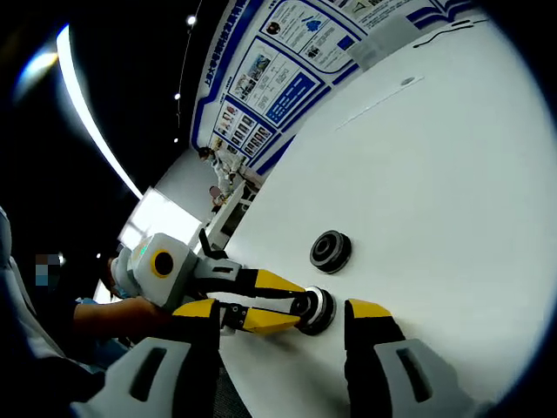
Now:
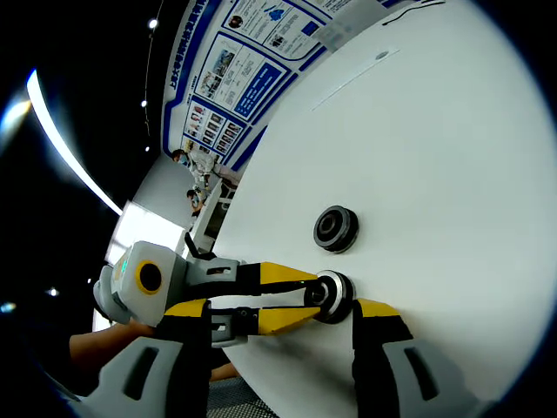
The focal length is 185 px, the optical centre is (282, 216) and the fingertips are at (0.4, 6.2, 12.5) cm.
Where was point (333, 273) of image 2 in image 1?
[318, 289]
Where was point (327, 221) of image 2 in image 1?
[323, 244]
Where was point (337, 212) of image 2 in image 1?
[332, 237]
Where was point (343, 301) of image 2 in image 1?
[322, 315]
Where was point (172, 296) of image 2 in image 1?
[179, 282]
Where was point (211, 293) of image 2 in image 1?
[214, 287]
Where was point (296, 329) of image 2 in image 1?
[277, 331]
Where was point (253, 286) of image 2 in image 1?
[249, 287]
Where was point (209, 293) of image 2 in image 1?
[212, 287]
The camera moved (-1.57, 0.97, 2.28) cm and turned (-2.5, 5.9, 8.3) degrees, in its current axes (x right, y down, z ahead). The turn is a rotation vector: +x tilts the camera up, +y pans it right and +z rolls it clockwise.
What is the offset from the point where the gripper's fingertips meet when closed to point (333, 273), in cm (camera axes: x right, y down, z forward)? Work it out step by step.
Same point in image 1: (318, 289)
Lens distortion: small
With the camera's turn undone = (318, 289) rotated by (2.5, -5.9, -8.3) degrees = (307, 274)
Parallax in x = 307 - 333 = -26 px
Pixels from centre = 307 - 282 = 25 px
Depth = (focal length * move right - pixels from centre * move ahead) / parallax = (185 * (-1.57) - 25 * 2.28) / (-26) = (-290.45 - 57) / (-26) = -347.45 / (-26) = 13.4 cm
Right of the camera ≈ 4.0 cm
Down from the camera ≈ 4.4 cm
From the fingertips = (right, down, depth) - fingertips = (4.0, 4.4, 13.4) - (0.4, 6.2, 12.5) = (3.6, -1.8, 0.9) cm
Between the fingers? no
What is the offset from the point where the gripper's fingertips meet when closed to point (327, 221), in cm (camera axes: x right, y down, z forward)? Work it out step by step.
Same point in image 1: (323, 244)
Lens distortion: small
With the camera's turn undone = (323, 244) rotated by (2.5, -5.9, -8.3) degrees = (306, 231)
Parallax in x = 306 - 327 = -21 px
Pixels from centre = 306 - 282 = 24 px
Depth = (focal length * move right - pixels from centre * move ahead) / parallax = (185 * (-1.57) - 24 * 2.28) / (-21) = (-290.45 - 54.72) / (-21) = -345.17 / (-21) = 16.4 cm
Right of the camera = (x - centre x) * depth / focal length = (327 - 282) * 16.4 / 185 = 4.0 cm
Down from the camera = (y - centre y) * depth / focal length = (221 - 216) * 16.4 / 185 = 0.4 cm
From the fingertips = (right, down, depth) - fingertips = (4.0, 0.4, 16.4) - (0.4, 6.2, 12.5) = (3.6, -5.8, 3.9) cm
Between the fingers? no
